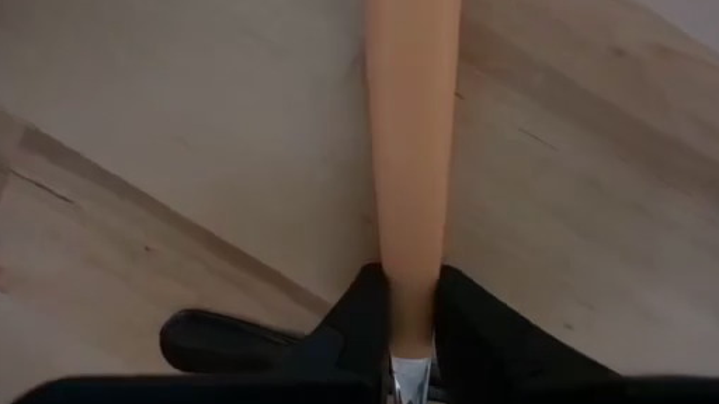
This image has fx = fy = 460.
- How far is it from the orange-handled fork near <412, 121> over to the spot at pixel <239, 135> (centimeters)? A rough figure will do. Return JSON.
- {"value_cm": 4}
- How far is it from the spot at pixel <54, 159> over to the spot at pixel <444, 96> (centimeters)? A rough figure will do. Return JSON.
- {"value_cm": 9}
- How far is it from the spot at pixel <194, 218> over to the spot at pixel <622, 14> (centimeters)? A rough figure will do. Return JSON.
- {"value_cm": 10}
